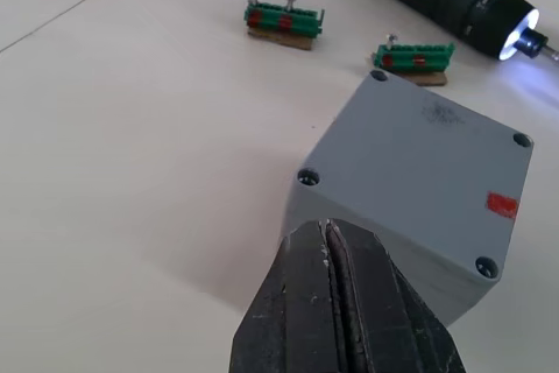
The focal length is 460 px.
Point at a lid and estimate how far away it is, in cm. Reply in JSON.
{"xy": [420, 153], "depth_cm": 16.1}
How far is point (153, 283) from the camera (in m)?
0.175
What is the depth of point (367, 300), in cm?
6.7
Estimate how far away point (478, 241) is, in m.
0.140
